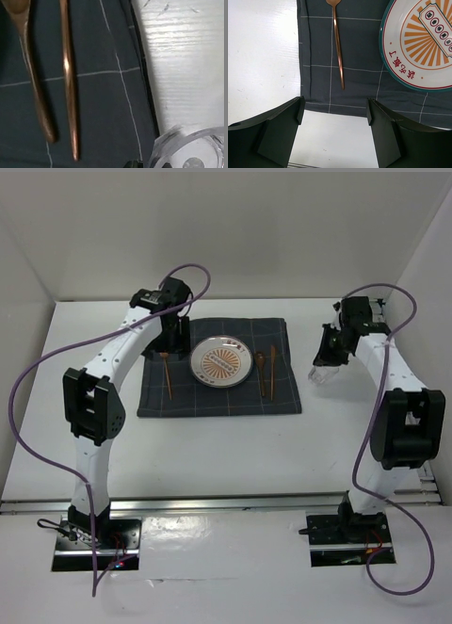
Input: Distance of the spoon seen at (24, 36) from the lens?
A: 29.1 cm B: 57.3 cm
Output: A
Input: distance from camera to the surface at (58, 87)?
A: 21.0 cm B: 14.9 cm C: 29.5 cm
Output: C
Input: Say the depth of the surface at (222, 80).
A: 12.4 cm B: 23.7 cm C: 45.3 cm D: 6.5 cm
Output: B
